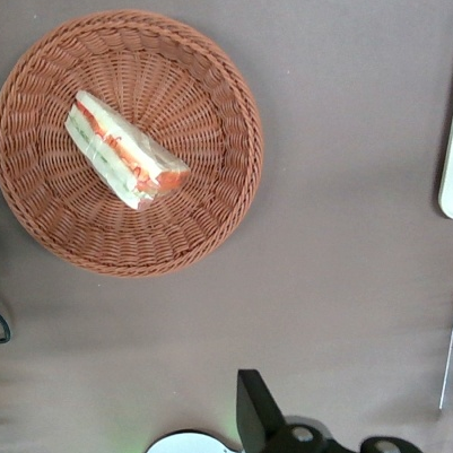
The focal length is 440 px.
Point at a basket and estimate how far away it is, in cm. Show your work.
Pixel: (172, 83)
Edge pixels: (127, 10), (127, 276)
Apparent size = 276 − 10 = 266 px
True size ≈ 28.3 cm
Depth = focal length × true size ÷ apparent size = 440 × 28.3 ÷ 266 = 46.8 cm
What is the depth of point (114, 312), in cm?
57.9
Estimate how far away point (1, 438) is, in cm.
65.1
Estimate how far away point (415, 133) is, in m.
0.504
